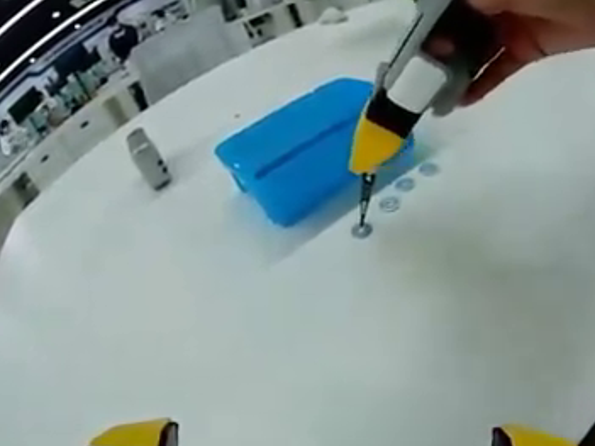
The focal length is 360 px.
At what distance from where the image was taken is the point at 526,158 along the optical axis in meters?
0.261

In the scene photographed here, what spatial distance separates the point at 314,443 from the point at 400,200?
192 millimetres

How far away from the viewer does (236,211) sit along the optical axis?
0.356 metres

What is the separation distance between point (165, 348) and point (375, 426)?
0.173 m

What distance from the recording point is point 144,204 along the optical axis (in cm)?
46.4

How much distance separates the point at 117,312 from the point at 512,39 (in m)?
0.388

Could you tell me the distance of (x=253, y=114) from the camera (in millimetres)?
551

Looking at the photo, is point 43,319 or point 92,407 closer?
point 92,407

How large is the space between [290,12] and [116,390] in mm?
4003

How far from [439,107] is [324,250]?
0.136 m

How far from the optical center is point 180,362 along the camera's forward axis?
0.240 meters

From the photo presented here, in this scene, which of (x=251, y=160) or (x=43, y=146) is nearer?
(x=251, y=160)

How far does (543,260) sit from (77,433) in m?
0.381

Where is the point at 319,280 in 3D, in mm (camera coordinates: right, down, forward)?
(15, 40, 248)

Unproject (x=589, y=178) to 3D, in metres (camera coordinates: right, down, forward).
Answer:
(0.233, -0.042, 0.218)

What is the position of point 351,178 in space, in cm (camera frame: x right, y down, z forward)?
(4.7, -3.9, 31.3)

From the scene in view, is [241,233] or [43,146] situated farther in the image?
[43,146]

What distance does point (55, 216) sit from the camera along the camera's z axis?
642 millimetres

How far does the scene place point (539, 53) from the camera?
16.2cm

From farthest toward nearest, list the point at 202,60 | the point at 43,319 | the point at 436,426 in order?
the point at 202,60, the point at 43,319, the point at 436,426

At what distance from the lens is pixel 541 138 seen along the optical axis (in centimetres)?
27.3

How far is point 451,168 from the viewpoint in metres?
0.285

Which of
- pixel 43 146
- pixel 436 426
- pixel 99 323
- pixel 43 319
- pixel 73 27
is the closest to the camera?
pixel 436 426
